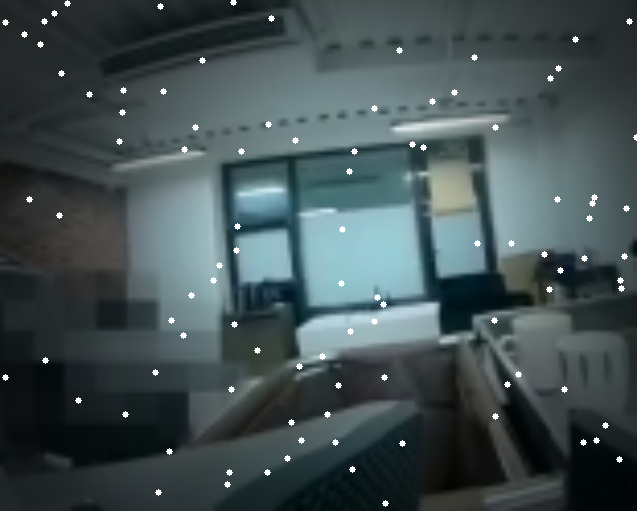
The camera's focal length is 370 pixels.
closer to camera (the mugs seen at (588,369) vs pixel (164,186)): The mugs seen at (588,369).
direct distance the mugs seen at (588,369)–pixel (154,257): 560 centimetres.
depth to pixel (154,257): 532 centimetres.
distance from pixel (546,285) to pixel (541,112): 212 centimetres.
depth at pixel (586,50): 232 centimetres.
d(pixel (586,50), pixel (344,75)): 212 centimetres.
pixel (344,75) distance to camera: 300 centimetres.
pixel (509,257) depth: 389 centimetres.
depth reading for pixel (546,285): 354 centimetres.
